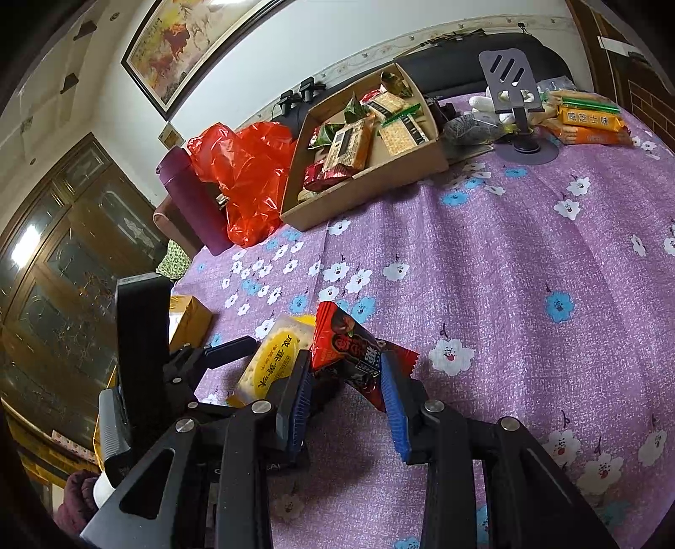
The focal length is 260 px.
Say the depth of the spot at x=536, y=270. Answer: 13.9 cm
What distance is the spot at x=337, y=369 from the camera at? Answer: 12.0 cm
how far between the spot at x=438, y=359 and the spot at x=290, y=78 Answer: 184.2 cm
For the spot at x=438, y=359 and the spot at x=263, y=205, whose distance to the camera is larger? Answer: The spot at x=263, y=205
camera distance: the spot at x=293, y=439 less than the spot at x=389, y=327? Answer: Yep
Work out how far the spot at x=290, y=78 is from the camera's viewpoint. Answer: 124.9 cm
